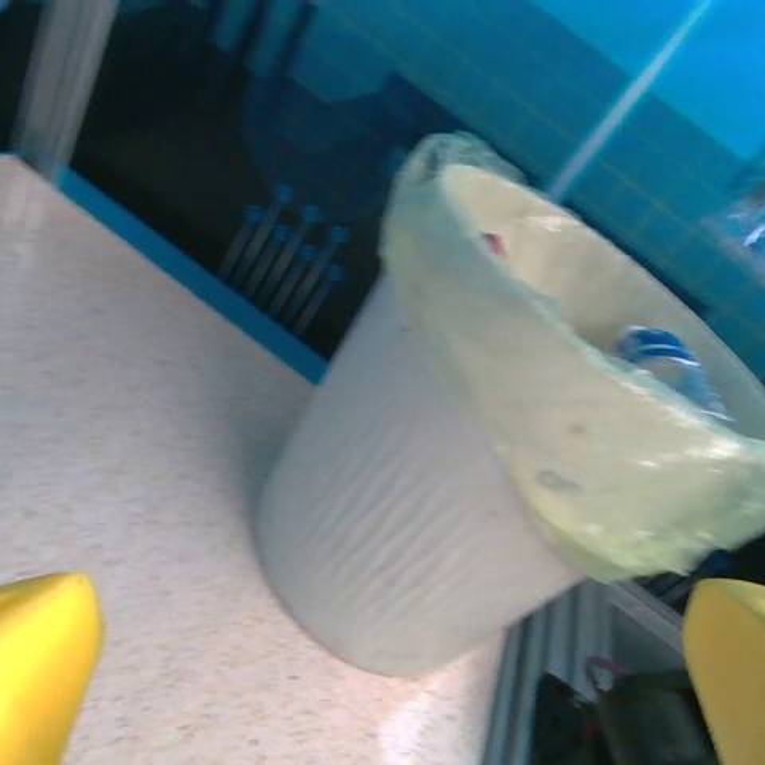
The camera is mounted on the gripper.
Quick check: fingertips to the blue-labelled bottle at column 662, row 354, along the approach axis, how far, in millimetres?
313 mm
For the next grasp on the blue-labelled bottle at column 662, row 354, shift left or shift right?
right
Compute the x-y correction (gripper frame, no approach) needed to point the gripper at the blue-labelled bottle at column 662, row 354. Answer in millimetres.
right: 180 mm and down: 99 mm
